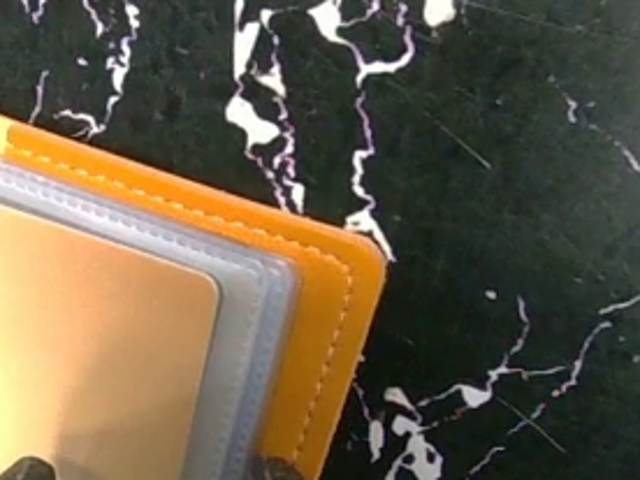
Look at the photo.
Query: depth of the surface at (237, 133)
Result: Along the camera's viewing axis, the surface at (237, 133) is 14 cm out.
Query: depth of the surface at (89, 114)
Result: Measured from the camera, the surface at (89, 114) is 15 cm away.
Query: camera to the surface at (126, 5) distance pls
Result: The camera is separated from the surface at (126, 5) by 14 cm.
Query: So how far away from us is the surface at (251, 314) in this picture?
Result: The image puts the surface at (251, 314) at a depth of 14 cm.
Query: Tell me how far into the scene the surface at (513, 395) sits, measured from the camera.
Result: Looking through the camera, the surface at (513, 395) is about 14 cm away.
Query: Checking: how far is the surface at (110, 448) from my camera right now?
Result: From the lens, the surface at (110, 448) is about 15 cm away.
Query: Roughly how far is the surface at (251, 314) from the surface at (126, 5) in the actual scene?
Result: Measured in 3D, the distance from the surface at (251, 314) to the surface at (126, 5) is 5 cm.
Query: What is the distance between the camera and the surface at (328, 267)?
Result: From the lens, the surface at (328, 267) is about 14 cm away.
